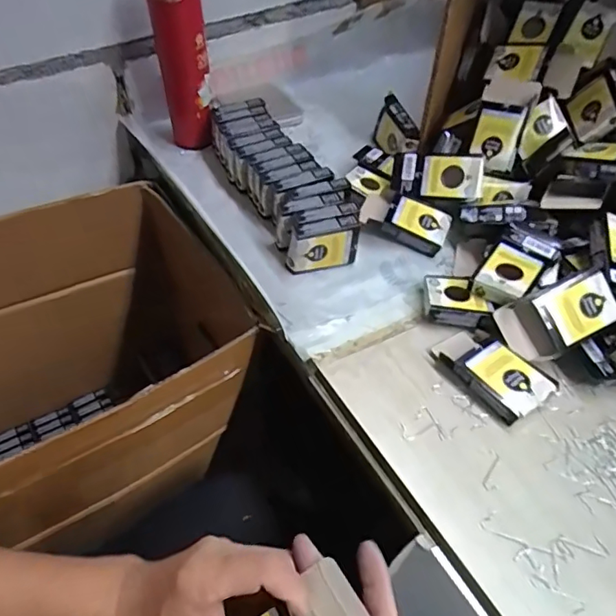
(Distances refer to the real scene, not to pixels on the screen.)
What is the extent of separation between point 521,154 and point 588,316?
9.55 inches

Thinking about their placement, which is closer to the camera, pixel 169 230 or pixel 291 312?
pixel 291 312

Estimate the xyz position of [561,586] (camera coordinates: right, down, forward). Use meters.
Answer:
(0.176, 0.195, 0.373)

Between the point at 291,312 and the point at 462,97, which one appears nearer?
the point at 291,312

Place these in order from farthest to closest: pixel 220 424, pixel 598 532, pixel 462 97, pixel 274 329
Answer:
pixel 462 97 → pixel 220 424 → pixel 274 329 → pixel 598 532

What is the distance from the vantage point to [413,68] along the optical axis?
1022mm

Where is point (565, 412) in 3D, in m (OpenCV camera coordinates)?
(0.225, 0.093, 0.476)

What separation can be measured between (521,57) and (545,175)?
172 millimetres

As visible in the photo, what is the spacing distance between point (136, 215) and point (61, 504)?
0.418 metres

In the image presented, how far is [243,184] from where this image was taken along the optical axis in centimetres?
65.0

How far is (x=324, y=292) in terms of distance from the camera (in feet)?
1.826

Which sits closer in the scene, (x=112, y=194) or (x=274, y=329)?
(x=274, y=329)

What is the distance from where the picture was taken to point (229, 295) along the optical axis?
2.986ft

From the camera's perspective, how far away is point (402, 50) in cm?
99.1

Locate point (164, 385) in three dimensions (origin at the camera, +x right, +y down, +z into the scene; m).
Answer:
(-0.141, 0.076, 0.490)

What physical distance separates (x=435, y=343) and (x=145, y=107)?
55.4 cm

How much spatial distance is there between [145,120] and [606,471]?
2.385 feet

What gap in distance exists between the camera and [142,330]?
2.966 feet

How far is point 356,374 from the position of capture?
489mm

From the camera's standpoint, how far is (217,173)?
690mm

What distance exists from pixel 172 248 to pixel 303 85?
0.369 metres

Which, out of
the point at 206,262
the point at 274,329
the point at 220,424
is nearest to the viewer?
the point at 274,329

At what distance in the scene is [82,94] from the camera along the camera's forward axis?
2.264 feet
